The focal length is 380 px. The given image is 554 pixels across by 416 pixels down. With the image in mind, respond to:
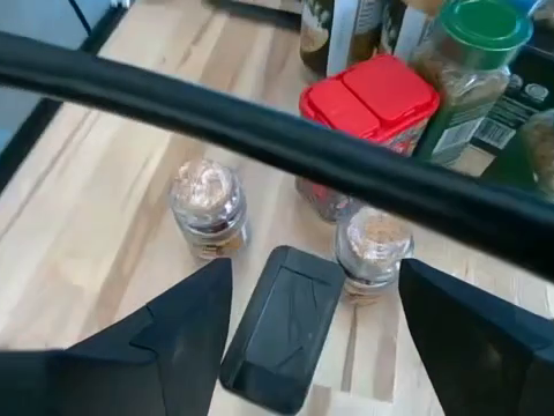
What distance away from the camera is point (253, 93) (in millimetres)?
306

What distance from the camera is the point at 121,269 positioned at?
232mm

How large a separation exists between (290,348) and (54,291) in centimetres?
16.9

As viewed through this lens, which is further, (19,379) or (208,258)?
(208,258)

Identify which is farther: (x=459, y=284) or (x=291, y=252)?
(x=291, y=252)

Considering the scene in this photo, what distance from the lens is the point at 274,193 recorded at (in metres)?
0.258

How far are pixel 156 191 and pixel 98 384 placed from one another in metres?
0.229

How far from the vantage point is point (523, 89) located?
22.3 centimetres

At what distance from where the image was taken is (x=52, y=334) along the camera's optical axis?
0.701 ft

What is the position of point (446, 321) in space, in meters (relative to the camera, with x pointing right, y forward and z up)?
(0.037, 0.080, -0.025)

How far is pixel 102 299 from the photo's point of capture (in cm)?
22.4

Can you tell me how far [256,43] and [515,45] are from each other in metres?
0.223

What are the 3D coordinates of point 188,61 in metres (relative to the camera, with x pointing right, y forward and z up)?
(-0.077, 0.327, 0.128)

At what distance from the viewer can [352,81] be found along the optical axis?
0.195 meters

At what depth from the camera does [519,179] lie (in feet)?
0.616

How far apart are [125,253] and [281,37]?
0.769 feet

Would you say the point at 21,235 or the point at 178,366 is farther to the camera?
the point at 21,235

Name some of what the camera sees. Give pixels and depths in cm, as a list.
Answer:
- dark tin (285, 314): 13.6 cm
